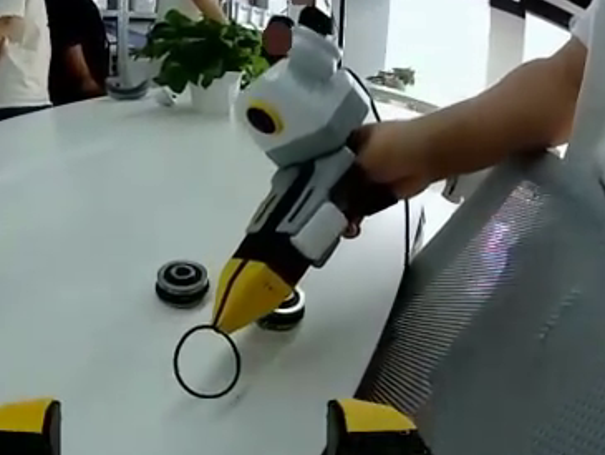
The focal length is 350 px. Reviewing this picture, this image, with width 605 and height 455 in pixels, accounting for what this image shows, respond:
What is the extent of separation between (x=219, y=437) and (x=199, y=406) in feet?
0.083

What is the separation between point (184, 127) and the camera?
767 mm

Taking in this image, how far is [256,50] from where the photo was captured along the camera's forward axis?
86.1 centimetres

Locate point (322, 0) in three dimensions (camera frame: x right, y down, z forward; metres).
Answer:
(0.216, -1.388, 1.860)

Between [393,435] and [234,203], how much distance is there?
384 millimetres

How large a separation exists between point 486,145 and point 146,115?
0.863 metres

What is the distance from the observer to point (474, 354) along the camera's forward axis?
22.6 centimetres

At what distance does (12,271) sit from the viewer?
0.243m

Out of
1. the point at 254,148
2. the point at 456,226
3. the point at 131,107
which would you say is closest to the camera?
the point at 456,226

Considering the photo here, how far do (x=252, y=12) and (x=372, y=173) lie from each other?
4.171 metres

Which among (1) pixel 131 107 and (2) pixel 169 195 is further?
(1) pixel 131 107

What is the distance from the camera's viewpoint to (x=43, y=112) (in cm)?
87.2

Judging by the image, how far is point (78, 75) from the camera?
113.6cm

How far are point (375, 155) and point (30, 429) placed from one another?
236 mm

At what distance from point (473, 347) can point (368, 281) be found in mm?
135

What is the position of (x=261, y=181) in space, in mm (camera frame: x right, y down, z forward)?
(-61, -68, 522)

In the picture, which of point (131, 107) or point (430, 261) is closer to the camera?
point (430, 261)

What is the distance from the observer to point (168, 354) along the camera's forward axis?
0.218 m

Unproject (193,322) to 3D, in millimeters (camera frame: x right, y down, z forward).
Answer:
(-81, 73, 250)

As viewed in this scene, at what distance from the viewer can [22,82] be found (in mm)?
836

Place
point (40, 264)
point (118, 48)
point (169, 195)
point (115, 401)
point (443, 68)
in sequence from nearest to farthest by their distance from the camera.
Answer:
point (115, 401) → point (40, 264) → point (169, 195) → point (118, 48) → point (443, 68)

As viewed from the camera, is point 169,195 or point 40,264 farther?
point 169,195

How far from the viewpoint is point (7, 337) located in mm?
182
